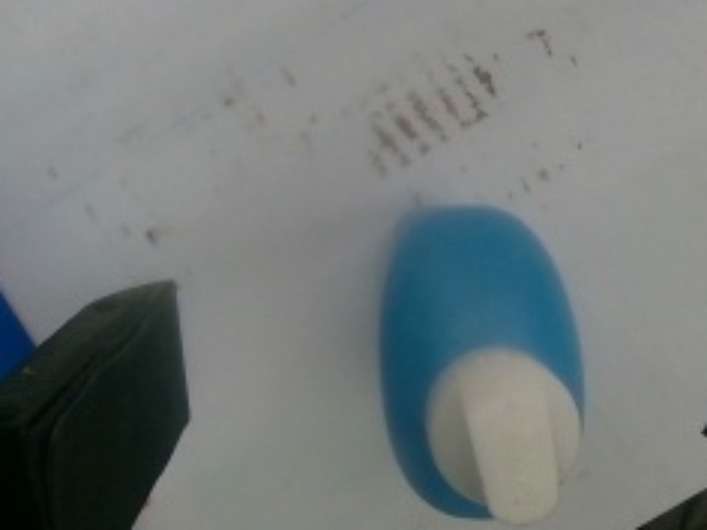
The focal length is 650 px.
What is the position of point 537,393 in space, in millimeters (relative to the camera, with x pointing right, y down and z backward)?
(38, 27, -132)

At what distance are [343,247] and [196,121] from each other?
0.094m

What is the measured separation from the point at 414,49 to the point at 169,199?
141mm

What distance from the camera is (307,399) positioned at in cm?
32.9

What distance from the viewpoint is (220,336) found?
327mm

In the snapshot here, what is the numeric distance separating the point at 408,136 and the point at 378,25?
0.181 feet

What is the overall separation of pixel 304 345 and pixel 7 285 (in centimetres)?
15.0

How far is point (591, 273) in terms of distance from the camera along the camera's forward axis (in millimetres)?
320

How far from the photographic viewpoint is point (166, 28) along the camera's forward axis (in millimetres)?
316

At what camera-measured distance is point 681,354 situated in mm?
323

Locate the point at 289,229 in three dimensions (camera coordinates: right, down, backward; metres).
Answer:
(-0.032, -0.018, -0.322)

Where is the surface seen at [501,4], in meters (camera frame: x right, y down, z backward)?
(0.072, -0.126, -0.311)

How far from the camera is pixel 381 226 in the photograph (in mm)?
321

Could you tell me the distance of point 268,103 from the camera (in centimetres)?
31.8

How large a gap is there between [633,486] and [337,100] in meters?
0.248

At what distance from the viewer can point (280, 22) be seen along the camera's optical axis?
31.5 centimetres

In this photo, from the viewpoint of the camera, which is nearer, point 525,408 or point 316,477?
point 525,408

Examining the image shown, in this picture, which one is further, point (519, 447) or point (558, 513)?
point (558, 513)

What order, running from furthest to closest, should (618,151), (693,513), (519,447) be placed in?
(693,513) → (618,151) → (519,447)

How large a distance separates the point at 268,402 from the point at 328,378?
0.033m

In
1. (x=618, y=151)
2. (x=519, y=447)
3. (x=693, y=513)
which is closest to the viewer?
(x=519, y=447)

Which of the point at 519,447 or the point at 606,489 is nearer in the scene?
the point at 519,447

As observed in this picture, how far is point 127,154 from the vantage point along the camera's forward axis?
0.321 m
